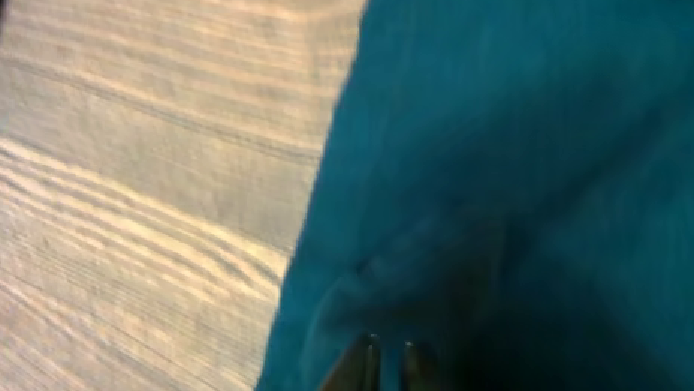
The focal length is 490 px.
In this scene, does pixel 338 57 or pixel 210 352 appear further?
pixel 210 352

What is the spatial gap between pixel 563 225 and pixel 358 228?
0.240 ft

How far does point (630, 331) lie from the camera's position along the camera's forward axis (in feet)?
0.483

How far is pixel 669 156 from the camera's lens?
0.470 feet

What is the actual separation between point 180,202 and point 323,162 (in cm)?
7.2

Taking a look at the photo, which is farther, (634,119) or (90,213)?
(90,213)

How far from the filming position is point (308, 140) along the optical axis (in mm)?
195

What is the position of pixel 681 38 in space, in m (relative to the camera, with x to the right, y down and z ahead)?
(0.105, -0.050, 0.142)

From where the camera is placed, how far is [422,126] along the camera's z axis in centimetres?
17.6

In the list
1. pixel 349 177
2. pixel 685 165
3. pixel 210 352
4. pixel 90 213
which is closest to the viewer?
pixel 685 165

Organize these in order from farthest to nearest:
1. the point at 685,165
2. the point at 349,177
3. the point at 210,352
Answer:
the point at 210,352, the point at 349,177, the point at 685,165

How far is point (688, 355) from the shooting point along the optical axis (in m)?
0.140

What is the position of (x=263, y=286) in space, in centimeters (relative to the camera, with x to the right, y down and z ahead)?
(-3.3, 3.7, 20.2)

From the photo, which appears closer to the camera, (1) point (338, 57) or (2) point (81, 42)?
(1) point (338, 57)

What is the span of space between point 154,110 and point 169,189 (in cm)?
3.7

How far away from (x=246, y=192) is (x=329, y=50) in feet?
0.221

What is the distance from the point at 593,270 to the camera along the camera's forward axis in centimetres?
15.2

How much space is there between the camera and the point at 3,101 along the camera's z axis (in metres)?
0.267

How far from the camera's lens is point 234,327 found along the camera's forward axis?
208mm

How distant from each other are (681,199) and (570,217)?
0.033m

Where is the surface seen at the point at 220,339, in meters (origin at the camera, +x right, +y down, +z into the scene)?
(-0.053, 0.060, 0.211)

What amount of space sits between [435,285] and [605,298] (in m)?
0.056

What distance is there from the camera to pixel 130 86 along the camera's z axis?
233mm
